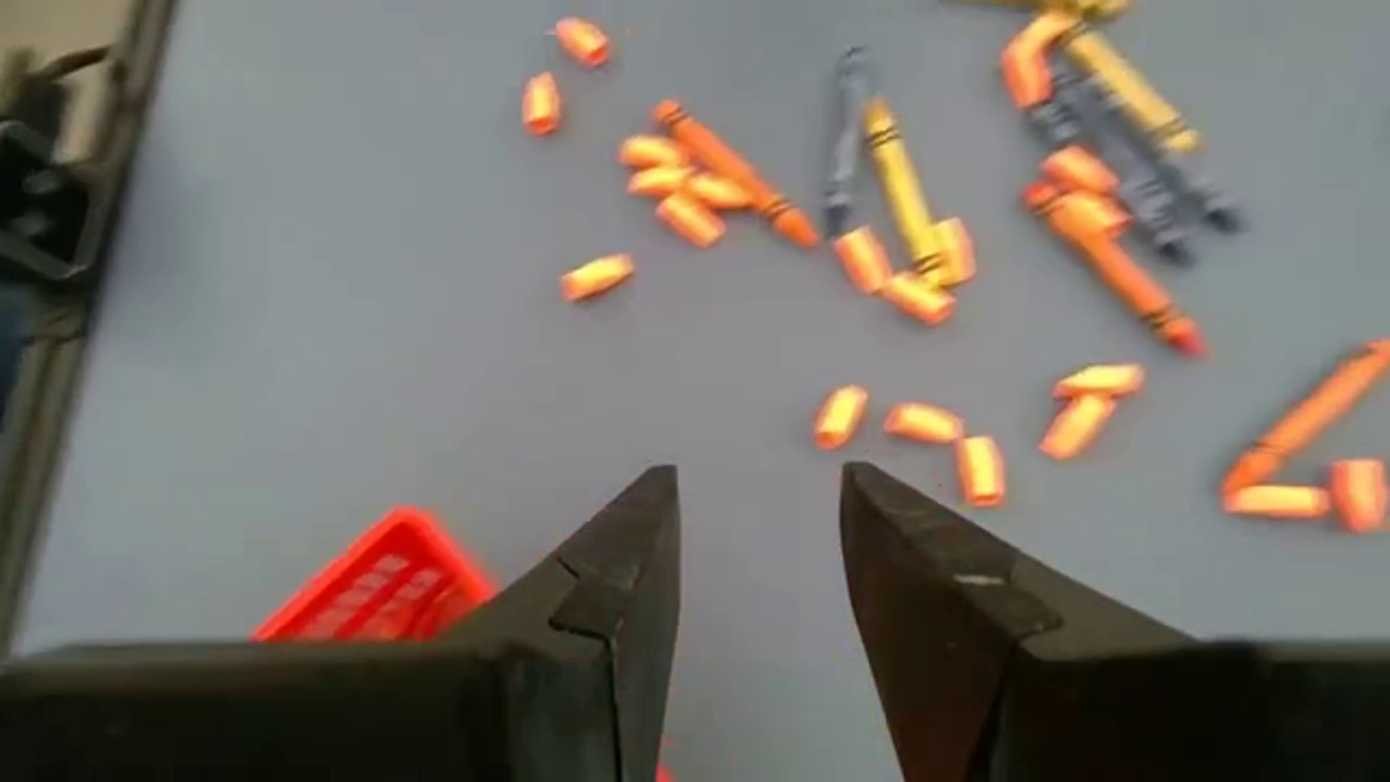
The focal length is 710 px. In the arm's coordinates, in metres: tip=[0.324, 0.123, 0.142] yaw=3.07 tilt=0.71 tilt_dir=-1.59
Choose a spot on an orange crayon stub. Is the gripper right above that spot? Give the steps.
Orange crayon stub: at (841, 411)
Going straight down, the gripper lands at: (743, 582)
Gap right in the picture ≈ 0.038 m
Gap up in the picture ≈ 0.060 m
Picture right, in the arm's axes = (cos(yaw), sin(yaw)) = (cos(3.07), sin(3.07)) = (-0.997, 0.072)
Picture up, in the arm's axes = (-sin(yaw), cos(yaw)) = (-0.072, -0.997)
Move = gap right × picture right + gap up × picture up = 0.038 × (-0.997, 0.072) + 0.060 × (-0.072, -0.997) = (-0.042, -0.057) m
New position = tip + move = (0.324, 0.123) + (-0.042, -0.057) = (0.282, 0.066) m
Distance to move = √((-0.042)² + (-0.057)²) = 0.071 m
Lined up (within 0.02 m)? 0.071 ≥ 0.02, so no
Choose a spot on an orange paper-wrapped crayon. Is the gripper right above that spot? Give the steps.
Orange paper-wrapped crayon: at (544, 109)
Going straight down, the gripper lands at: (743, 582)
Gap right in the picture ≈ -0.079 m
Gap up in the picture ≈ 0.192 m
Picture right, in the arm's axes = (cos(yaw), sin(yaw)) = (cos(3.07), sin(3.07)) = (-0.997, 0.072)
Picture up, in the arm's axes = (-sin(yaw), cos(yaw)) = (-0.072, -0.997)
Move = gap right × picture right + gap up × picture up = -0.079 × (-0.997, 0.072) + 0.192 × (-0.072, -0.997) = (0.065, -0.197) m
New position = tip + move = (0.324, 0.123) + (0.065, -0.197) = (0.389, -0.074) m
Distance to move = √(0.065² + (-0.197)²) = 0.207 m
Lined up (within 0.02 m)? 0.207 ≥ 0.02, so no
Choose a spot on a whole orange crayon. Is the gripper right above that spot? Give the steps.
Whole orange crayon: at (691, 133)
Going straight down, the gripper lands at: (743, 582)
Gap right in the picture ≈ -0.017 m
Gap up in the picture ≈ 0.181 m
Picture right, in the arm's axes = (cos(yaw), sin(yaw)) = (cos(3.07), sin(3.07)) = (-0.997, 0.072)
Picture up, in the arm's axes = (-sin(yaw), cos(yaw)) = (-0.072, -0.997)
Move = gap right × picture right + gap up × picture up = -0.017 × (-0.997, 0.072) + 0.181 × (-0.072, -0.997) = (0.004, -0.182) m
New position = tip + move = (0.324, 0.123) + (0.004, -0.182) = (0.328, -0.059) m
Distance to move = √(0.004² + (-0.182)²) = 0.182 m
Lined up (within 0.02 m)? 0.182 ≥ 0.02, so no
